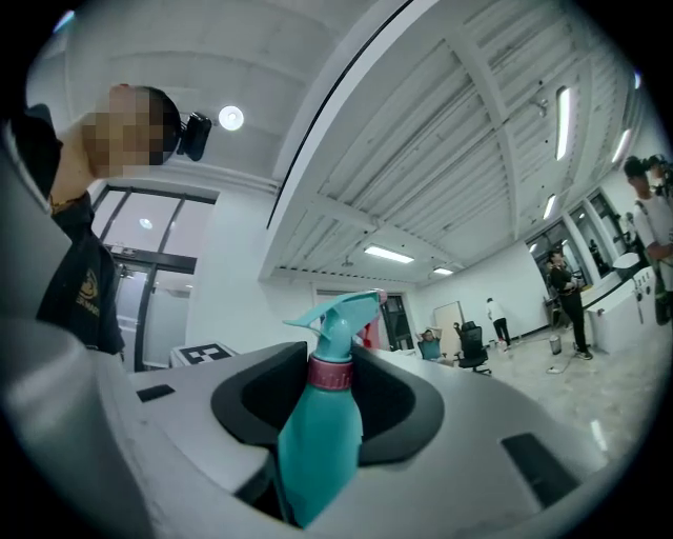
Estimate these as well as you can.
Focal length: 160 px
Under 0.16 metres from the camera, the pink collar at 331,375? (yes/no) yes
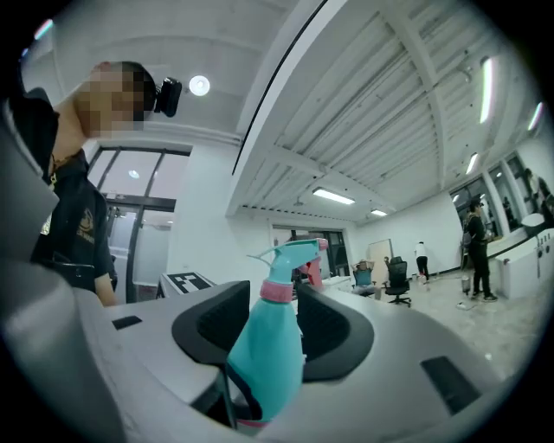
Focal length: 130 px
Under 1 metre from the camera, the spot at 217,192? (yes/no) no
